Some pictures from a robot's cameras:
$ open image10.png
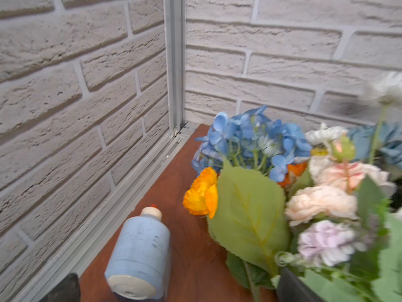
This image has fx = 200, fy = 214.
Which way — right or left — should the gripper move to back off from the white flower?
left
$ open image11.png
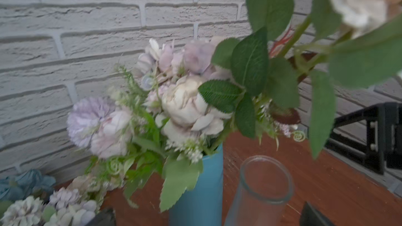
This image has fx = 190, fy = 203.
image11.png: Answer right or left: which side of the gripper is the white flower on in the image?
left
